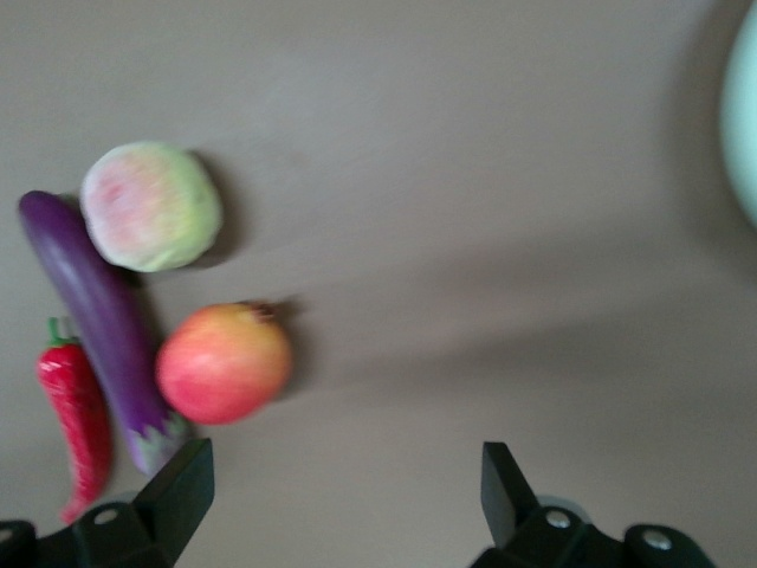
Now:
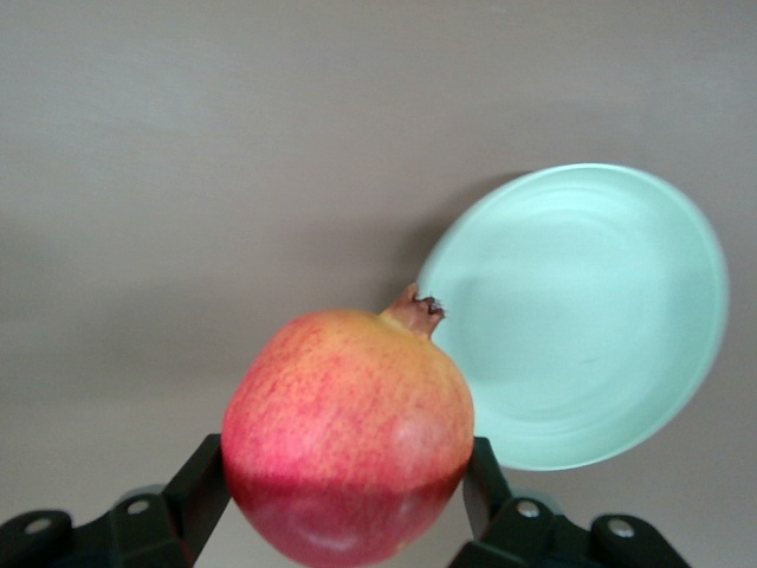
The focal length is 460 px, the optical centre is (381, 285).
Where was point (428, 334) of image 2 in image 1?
moved
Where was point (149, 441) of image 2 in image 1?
[439, 347]
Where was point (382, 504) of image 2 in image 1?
moved
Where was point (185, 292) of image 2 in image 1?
[453, 170]
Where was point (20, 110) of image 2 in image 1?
[278, 26]
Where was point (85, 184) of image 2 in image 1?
[342, 80]
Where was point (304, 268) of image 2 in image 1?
[575, 108]
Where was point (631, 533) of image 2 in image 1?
on the gripper
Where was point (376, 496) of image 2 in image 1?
moved
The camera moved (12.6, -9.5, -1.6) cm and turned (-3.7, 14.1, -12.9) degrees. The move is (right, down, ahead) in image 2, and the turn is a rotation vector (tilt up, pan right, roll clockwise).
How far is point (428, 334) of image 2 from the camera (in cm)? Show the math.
Match in image 1: it moved, so can't triangulate
Depth ~ 14.4 cm
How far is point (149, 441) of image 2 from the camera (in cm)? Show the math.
Match in image 1: (439, 347)
Lens distortion: small
With the camera's turn undone = (439, 347) rotated by (3.7, -14.1, 12.9) degrees = (314, 316)
Disparity in x = 314 - 149 = 165 px
Pixels from centre = 314 - 381 = -67 px
Depth = (focal length * move right - pixels from centre * move ahead) / disparity = (460 * 12.6 - (-67) * (-1.6)) / 165 = (5796 - 107.2) / 165 = 5688.8 / 165 = 34.5 cm
